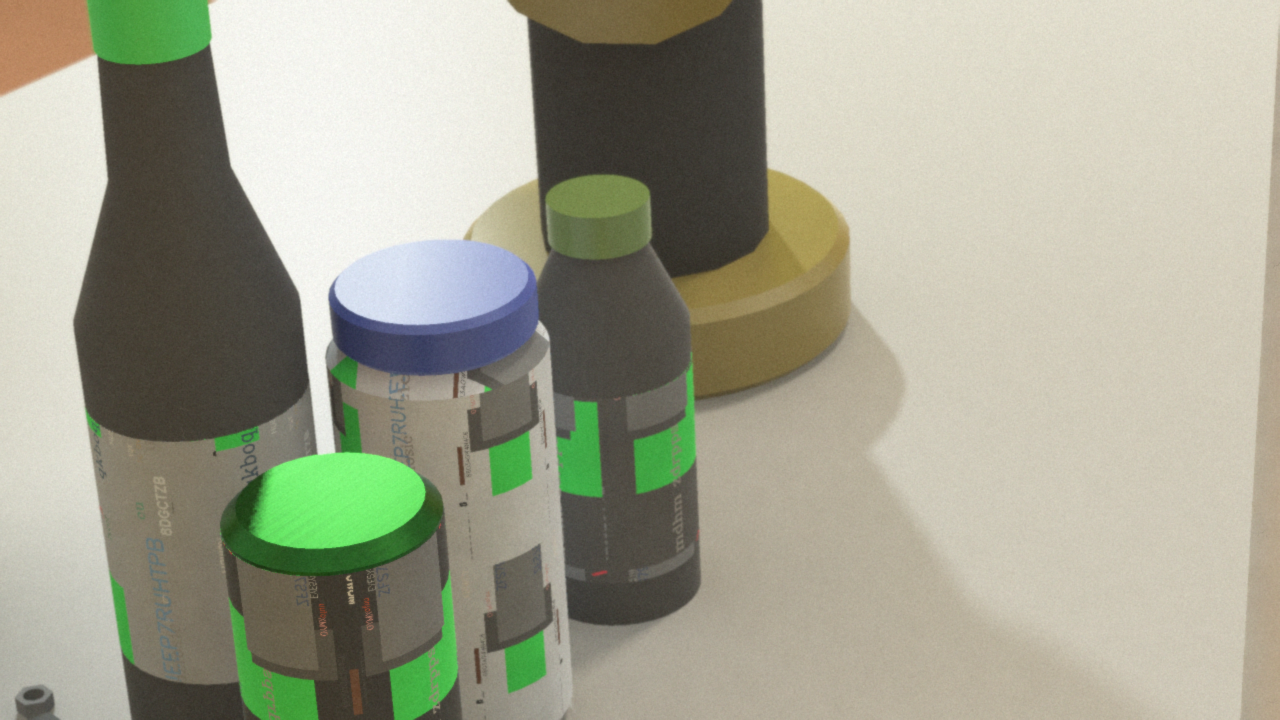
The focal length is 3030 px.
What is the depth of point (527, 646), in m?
0.834
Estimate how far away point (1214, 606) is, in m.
0.904
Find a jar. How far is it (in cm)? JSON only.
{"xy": [479, 434], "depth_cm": 79.7}
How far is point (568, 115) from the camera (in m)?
1.021
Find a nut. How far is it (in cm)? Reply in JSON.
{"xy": [34, 701], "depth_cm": 87.8}
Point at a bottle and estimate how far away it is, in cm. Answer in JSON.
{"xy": [619, 406], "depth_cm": 87.5}
